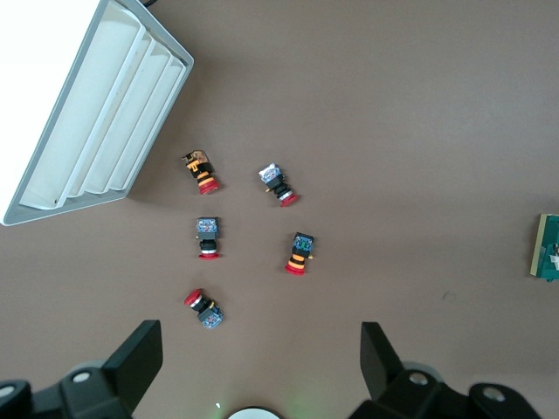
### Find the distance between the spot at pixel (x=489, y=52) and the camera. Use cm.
58.9 centimeters

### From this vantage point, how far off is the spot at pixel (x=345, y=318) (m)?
0.674 meters

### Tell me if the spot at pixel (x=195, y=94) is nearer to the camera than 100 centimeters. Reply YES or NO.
YES

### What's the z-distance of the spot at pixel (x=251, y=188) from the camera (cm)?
63.4 centimeters

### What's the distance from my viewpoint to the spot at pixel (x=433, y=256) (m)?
0.651 meters

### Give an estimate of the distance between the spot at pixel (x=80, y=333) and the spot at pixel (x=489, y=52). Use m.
0.946 meters

